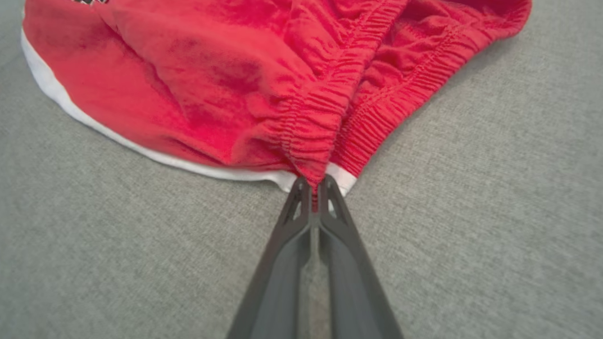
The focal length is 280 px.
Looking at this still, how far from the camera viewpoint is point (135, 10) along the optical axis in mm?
149

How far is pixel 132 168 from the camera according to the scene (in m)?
0.13

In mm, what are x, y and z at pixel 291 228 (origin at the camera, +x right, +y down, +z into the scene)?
(-3, 17, 78)

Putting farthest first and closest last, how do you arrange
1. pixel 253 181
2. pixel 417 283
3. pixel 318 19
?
1. pixel 318 19
2. pixel 253 181
3. pixel 417 283

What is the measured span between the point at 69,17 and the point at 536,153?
0.27m

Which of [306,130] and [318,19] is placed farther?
[318,19]

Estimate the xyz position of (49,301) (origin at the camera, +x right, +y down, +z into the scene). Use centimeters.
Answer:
(-10.2, 5.4, 11.0)

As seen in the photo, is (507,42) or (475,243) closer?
(475,243)

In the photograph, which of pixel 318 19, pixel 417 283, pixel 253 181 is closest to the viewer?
pixel 417 283

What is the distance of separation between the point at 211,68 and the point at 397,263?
0.12 meters

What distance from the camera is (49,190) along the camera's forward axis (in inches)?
5.26

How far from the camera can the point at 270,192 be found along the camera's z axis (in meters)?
0.12

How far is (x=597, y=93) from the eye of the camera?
13.3 centimetres

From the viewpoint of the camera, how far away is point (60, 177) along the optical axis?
0.14 m

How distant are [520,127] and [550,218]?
0.04 m

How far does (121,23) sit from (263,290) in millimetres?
164

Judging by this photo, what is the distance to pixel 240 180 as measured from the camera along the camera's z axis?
121 millimetres

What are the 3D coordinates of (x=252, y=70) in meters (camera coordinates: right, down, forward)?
(-0.022, -0.045, 0.123)

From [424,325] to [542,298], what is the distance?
0.04 meters

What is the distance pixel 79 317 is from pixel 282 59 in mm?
136

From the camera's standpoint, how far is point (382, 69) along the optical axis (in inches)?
5.44

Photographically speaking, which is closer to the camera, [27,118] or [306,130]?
[306,130]

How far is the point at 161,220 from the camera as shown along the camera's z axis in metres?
0.12
